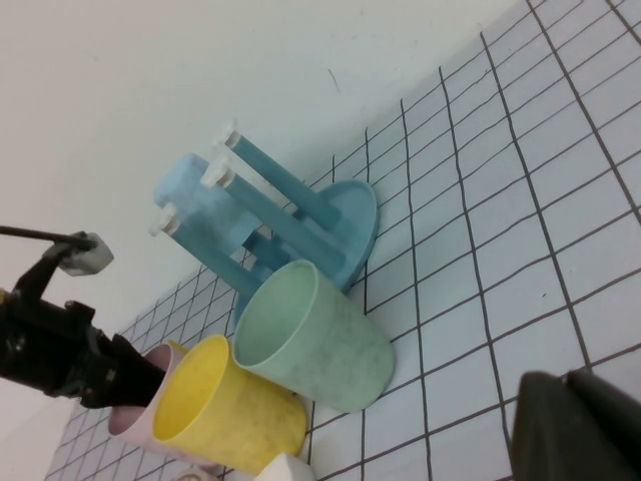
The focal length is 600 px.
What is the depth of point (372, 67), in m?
0.569
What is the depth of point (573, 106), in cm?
39.9
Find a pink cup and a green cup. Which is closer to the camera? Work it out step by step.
Pink cup: pixel (130, 421), depth ≈ 43.6 cm
Green cup: pixel (303, 338), depth ≈ 32.6 cm
Depths: 32.6 < 43.6
Answer: green cup
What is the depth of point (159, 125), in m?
0.611
